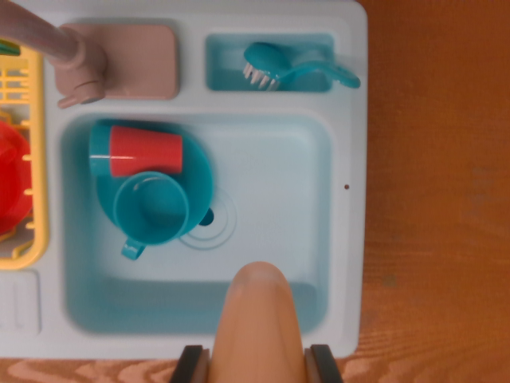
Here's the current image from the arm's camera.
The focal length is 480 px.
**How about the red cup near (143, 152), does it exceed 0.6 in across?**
yes

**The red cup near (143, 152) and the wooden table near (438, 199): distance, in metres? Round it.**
Best guess: 0.27 m.

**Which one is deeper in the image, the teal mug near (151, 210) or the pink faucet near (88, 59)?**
The teal mug is the farther one.

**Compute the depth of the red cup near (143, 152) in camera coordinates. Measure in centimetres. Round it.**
38 cm, roughly.

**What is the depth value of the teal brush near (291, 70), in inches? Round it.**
Approximately 14 in.

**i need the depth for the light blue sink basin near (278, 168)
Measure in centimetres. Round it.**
Close to 42 cm.

